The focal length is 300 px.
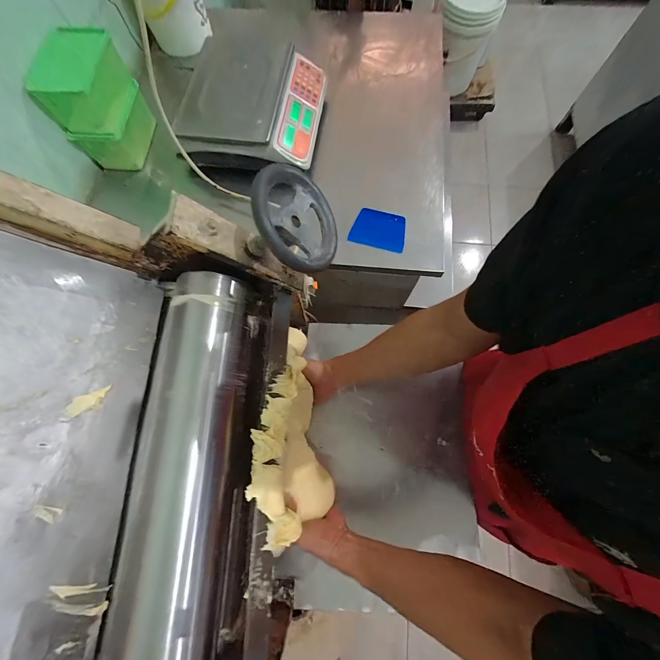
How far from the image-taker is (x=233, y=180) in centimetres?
76.4

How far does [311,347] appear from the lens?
0.71m

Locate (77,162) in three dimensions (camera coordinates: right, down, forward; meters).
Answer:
(-0.624, -0.413, 0.733)

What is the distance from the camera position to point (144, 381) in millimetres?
427

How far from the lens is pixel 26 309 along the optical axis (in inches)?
14.21

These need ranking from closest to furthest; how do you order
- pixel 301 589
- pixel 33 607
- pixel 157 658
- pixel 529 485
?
pixel 529 485 → pixel 157 658 → pixel 33 607 → pixel 301 589

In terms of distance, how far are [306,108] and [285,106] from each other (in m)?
0.07

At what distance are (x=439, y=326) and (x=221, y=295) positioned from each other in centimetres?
31.5

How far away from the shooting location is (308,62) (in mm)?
751

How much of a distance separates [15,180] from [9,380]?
0.22 metres

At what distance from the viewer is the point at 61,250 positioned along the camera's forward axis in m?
0.39

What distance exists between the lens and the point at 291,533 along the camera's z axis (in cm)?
38.5

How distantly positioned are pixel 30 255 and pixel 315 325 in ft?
1.61

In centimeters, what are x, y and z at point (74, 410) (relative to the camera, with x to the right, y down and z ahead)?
(-32.1, 10.1, 37.3)

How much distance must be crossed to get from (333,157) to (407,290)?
883 mm

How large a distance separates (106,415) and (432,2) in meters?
2.49

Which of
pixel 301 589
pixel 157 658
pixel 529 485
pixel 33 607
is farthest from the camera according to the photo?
pixel 301 589

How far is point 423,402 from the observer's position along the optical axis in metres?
0.63

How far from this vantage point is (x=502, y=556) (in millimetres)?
654

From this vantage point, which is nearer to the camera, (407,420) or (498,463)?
(498,463)

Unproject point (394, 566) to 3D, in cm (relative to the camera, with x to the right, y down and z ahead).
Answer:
(9.1, 33.0, 41.5)

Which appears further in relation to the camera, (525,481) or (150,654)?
(150,654)

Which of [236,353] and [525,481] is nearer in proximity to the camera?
[525,481]
